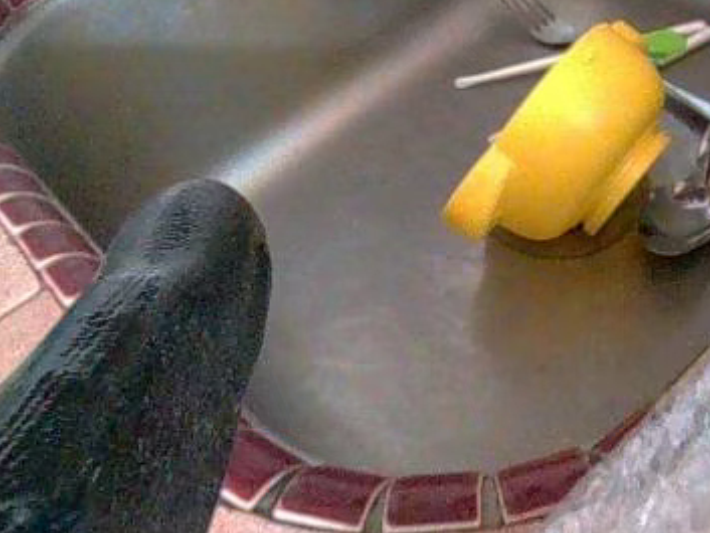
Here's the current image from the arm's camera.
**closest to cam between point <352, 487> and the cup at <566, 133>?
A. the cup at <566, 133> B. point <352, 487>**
B

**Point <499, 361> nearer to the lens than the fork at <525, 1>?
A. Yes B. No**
A

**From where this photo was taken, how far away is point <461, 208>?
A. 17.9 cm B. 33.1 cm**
B

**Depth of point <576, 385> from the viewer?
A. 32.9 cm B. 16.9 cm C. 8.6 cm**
A

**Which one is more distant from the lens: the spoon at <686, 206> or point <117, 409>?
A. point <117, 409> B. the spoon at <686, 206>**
B

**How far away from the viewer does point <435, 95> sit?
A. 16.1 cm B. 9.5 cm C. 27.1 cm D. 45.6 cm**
D

